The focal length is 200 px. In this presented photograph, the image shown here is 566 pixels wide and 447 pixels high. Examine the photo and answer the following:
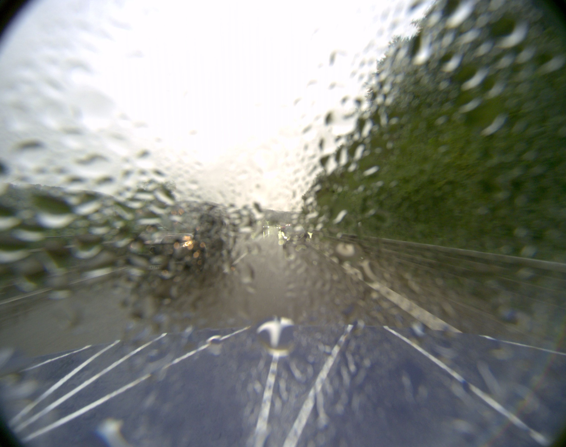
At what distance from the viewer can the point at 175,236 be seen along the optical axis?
633 centimetres

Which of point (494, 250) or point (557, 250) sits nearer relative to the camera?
point (557, 250)

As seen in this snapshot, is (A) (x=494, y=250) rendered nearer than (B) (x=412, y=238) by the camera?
Yes

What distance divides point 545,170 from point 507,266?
2689mm

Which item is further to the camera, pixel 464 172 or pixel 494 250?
pixel 464 172

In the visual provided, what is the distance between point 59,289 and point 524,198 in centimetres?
1288

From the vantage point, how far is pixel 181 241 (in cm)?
604

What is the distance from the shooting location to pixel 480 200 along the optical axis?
19.0 feet

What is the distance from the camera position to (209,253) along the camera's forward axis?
291 inches

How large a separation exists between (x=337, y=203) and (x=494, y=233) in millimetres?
17527

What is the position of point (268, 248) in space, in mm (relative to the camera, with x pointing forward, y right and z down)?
(13090, -1016, 1513)

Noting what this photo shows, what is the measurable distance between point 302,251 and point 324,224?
46.9 ft

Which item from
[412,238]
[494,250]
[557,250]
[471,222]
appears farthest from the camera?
[412,238]

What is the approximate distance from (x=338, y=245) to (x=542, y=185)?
7.76 m

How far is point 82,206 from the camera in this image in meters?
24.5

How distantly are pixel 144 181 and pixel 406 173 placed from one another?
2252 cm

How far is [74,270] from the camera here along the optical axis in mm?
7150

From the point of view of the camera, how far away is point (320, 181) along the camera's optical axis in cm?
6452

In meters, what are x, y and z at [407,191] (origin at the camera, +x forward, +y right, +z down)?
(9.07, 5.61, -1.56)

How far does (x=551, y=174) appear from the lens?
4971 millimetres

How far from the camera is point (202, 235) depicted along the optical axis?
682 cm

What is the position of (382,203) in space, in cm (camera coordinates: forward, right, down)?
(1143, 564, -130)

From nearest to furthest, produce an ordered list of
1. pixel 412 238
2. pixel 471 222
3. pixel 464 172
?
pixel 471 222, pixel 464 172, pixel 412 238
